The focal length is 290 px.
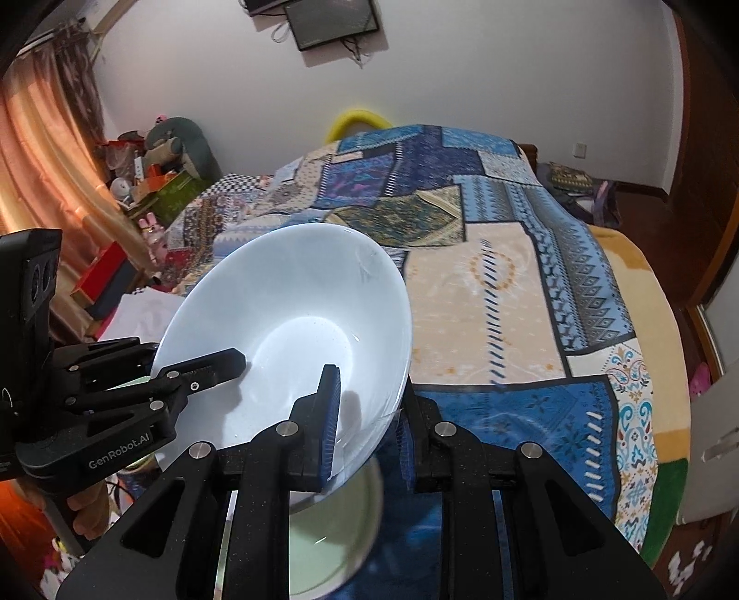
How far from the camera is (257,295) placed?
167 mm

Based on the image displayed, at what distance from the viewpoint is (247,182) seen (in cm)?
90.9

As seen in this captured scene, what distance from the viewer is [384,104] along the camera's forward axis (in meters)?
1.18

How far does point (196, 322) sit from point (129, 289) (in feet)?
3.65

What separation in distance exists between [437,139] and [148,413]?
75.0 cm

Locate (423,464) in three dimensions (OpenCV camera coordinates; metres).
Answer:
(0.017, 0.043, 0.068)

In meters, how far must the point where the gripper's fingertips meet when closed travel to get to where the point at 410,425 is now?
0.05

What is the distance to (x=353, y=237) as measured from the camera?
134 mm

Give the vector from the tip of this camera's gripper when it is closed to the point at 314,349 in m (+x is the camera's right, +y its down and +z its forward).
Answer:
(-0.027, -0.013, 0.026)

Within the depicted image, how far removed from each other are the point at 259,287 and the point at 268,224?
1.653 feet

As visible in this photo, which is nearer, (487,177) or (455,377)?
(455,377)

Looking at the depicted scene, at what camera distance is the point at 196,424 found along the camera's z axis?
0.14 metres

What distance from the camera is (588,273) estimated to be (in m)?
0.24

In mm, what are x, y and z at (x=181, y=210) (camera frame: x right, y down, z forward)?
(-1015, -545, 1316)

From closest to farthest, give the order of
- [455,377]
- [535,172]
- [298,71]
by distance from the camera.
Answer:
1. [455,377]
2. [535,172]
3. [298,71]

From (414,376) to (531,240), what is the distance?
0.23m

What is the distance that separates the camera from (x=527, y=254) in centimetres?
29.7

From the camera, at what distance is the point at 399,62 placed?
0.98 meters

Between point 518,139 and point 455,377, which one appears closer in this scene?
point 455,377

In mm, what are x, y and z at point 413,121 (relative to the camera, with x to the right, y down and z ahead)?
(268, -951, 1229)

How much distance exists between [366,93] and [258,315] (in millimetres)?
1447

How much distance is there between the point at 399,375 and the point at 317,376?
0.215ft

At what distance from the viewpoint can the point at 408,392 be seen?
0.10m

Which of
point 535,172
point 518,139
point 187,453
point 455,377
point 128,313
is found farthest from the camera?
point 518,139

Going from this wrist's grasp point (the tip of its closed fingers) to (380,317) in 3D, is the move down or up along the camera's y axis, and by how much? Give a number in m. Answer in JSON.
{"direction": "up", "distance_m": 0.032}

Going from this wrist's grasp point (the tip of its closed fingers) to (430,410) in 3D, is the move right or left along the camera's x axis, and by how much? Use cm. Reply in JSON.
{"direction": "right", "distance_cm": 2.2}
